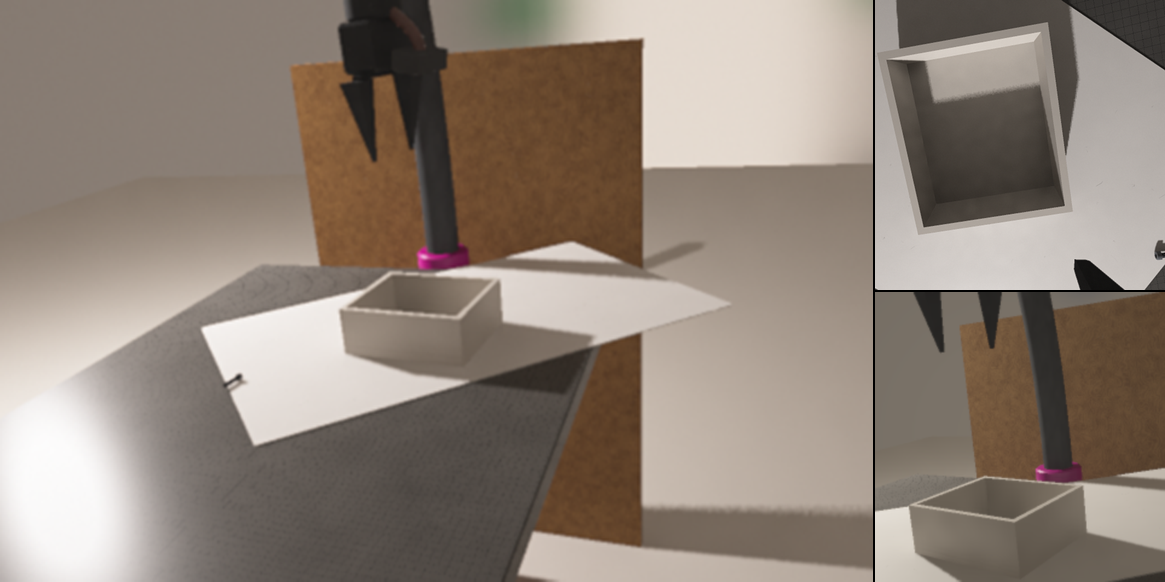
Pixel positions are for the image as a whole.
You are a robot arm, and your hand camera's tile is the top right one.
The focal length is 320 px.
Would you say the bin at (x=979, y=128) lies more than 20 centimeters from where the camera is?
Yep
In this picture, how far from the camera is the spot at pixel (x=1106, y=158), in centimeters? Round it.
36 centimeters
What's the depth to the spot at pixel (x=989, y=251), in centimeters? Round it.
37 centimeters
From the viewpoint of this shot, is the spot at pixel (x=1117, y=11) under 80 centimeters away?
Yep
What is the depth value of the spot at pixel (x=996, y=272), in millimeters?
380 millimeters
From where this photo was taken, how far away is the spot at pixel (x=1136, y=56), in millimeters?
344 millimeters
